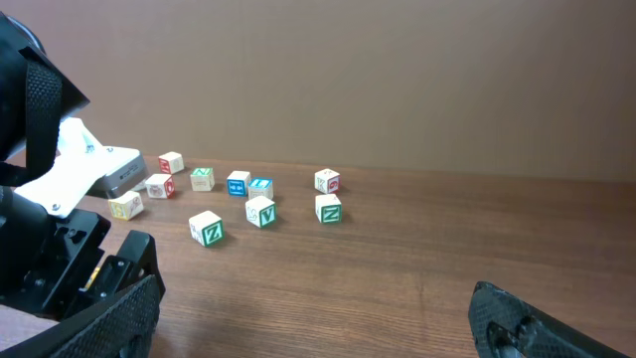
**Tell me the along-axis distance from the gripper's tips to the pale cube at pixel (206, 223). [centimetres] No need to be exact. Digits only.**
27

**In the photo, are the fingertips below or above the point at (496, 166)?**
below

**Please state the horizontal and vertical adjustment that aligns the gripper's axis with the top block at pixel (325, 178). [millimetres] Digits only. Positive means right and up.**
(14, -147)

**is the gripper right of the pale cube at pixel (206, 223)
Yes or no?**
yes

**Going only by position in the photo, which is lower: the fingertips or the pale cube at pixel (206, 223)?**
the fingertips

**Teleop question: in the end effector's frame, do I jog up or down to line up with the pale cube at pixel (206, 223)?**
down

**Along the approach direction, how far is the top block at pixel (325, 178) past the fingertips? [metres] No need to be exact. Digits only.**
0.41

